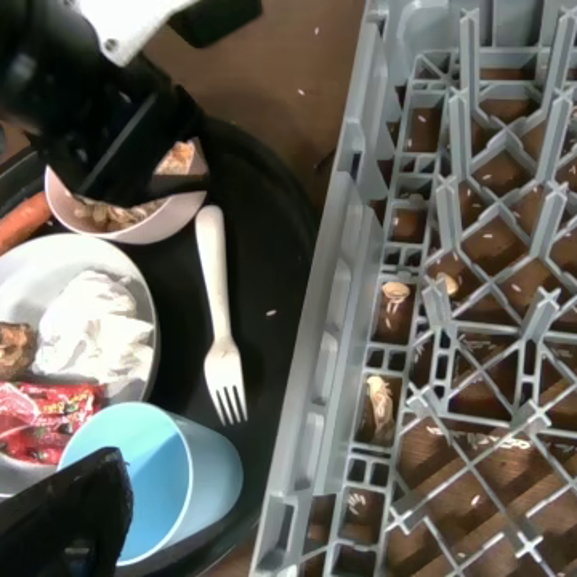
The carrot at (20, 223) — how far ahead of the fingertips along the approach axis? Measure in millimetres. around 319 mm
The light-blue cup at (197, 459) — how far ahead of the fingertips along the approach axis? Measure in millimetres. around 140 mm
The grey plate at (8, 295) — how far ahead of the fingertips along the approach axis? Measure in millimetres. around 295 mm
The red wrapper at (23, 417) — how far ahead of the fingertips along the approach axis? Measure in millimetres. around 218 mm
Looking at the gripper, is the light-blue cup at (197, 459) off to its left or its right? left
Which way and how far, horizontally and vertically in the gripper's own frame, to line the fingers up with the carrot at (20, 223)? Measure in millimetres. 271 mm to the left, 52 mm down
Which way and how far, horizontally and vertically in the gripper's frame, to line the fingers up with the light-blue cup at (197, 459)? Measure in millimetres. 86 mm to the left, 125 mm down
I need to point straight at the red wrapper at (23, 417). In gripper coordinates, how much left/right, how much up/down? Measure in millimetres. 237 mm to the left, 161 mm down
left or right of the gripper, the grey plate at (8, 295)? left
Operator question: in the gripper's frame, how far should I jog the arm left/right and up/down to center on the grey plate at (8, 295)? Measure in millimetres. 279 mm to the left, 104 mm down
